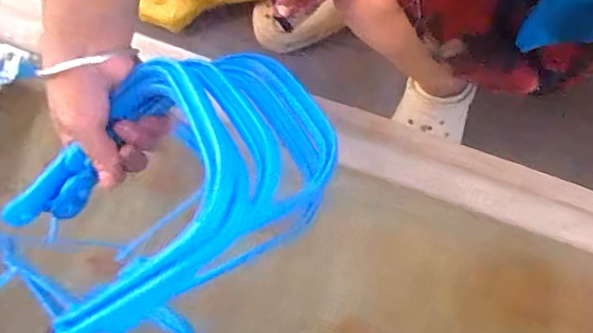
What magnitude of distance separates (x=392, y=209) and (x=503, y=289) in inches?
7.13

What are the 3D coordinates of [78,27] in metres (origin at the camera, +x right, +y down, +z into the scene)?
(-0.158, -0.104, 0.395)

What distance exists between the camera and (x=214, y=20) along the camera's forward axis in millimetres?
798

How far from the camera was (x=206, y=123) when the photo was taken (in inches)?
14.63

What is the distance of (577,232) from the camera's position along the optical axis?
49.4cm

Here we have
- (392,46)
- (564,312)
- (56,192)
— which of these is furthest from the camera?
(564,312)

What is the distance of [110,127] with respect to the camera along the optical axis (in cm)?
42.7

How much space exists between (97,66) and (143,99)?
43 millimetres

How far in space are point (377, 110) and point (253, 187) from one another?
41.5cm

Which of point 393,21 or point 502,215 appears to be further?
point 502,215

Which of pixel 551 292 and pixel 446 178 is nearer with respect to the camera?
pixel 446 178

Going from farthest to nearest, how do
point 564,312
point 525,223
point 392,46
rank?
point 564,312 → point 525,223 → point 392,46

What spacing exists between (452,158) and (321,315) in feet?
0.866

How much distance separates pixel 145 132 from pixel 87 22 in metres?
0.095

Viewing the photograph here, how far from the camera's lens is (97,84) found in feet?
1.350

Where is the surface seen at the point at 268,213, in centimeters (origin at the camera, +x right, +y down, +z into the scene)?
(-1.9, 3.3, 38.1)

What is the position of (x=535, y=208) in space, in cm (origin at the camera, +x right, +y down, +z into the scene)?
(25.8, 4.7, 52.3)

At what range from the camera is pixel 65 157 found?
0.431 m

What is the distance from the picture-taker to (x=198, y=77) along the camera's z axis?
0.399 m

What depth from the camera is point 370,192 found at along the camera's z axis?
70.9 centimetres

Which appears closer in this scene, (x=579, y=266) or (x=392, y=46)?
(x=392, y=46)

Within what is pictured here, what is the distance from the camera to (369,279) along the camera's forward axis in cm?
68.1

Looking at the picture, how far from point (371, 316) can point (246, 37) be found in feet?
1.525
